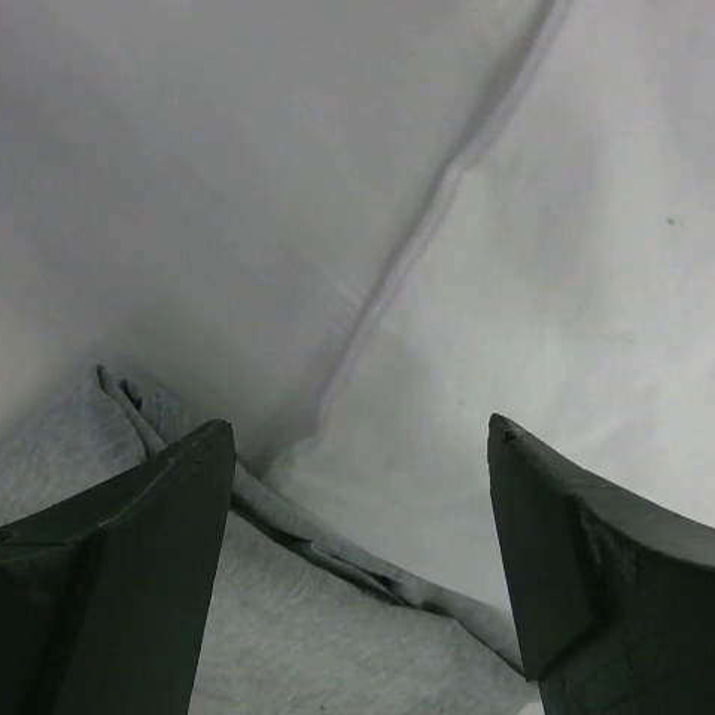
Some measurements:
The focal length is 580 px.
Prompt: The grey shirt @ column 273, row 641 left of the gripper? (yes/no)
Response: yes

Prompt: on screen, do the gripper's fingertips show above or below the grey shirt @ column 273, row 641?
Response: The gripper's fingertips appear above the grey shirt @ column 273, row 641 in the image.

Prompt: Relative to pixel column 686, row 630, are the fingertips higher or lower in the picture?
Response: In the picture, the fingertips appear higher than pixel column 686, row 630.

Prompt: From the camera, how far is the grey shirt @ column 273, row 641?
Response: Maybe 20.6 cm.

